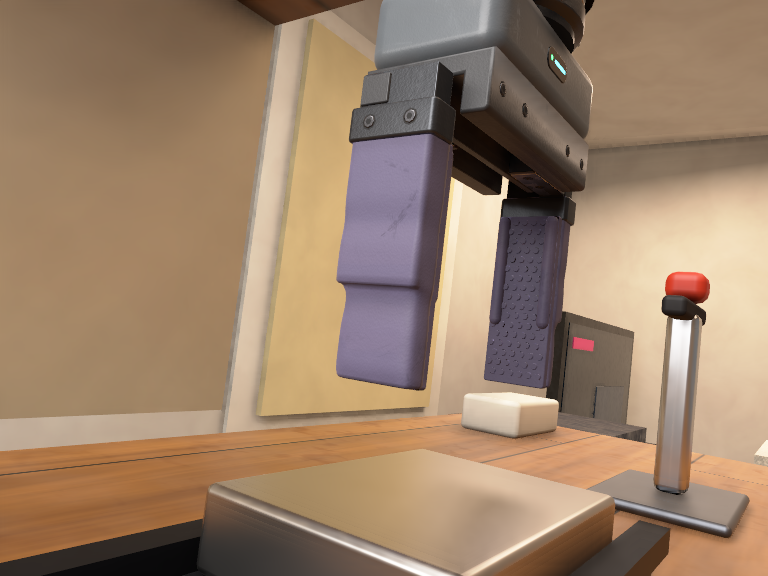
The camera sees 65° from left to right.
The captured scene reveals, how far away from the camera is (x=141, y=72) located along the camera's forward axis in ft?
1.97

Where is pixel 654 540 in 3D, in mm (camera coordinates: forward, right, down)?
(226, 102, 95)

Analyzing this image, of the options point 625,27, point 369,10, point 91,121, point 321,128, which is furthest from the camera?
point 625,27

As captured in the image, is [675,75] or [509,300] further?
[675,75]

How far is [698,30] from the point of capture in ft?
9.88

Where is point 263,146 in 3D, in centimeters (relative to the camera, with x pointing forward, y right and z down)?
(223.4, -44.8, -52.6)

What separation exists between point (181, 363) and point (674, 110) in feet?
13.61

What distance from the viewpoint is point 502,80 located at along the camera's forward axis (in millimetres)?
185

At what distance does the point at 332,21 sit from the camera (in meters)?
2.49

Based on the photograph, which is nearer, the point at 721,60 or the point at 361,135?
the point at 361,135

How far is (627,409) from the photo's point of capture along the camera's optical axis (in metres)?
4.17

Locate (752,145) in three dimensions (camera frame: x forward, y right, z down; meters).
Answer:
(4.239, 2.599, -1.005)

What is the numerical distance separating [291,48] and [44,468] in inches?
87.79

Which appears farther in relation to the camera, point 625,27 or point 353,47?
point 625,27

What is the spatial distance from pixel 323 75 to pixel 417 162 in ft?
7.89

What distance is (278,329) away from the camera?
2.29 m

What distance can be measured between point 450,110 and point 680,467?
35.8 cm

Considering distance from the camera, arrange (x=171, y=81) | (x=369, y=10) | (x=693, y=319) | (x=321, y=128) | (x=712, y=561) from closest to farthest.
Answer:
(x=712, y=561) → (x=693, y=319) → (x=171, y=81) → (x=321, y=128) → (x=369, y=10)

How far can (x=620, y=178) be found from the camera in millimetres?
4740

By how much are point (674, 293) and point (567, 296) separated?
4.60m

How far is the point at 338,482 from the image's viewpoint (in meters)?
0.19

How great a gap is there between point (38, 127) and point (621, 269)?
4641 mm

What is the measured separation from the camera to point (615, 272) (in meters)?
4.67
